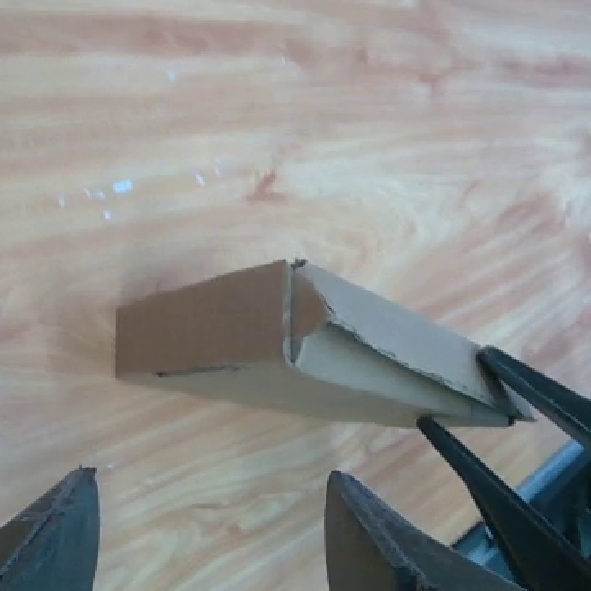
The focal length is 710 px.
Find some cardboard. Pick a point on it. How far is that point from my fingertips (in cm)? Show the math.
Where the fingertips would meet: pixel (210, 482), depth ~ 14.9 cm
Cardboard: pixel (274, 336), depth ~ 19.4 cm
Forward = object depth - fingertip depth = 19.4 - 14.9 = 4.5 cm
Right of the fingertips ~ 1.7 cm
Down from the fingertips ~ -3.5 cm
Distance = sqrt(forward**2 + right**2 + down**2) = sqrt(4.5**2 + 1.7**2 + (-3.5)**2) = 5.9 cm
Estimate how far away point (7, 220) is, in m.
0.23
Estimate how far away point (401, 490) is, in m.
0.36
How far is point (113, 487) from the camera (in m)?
0.25
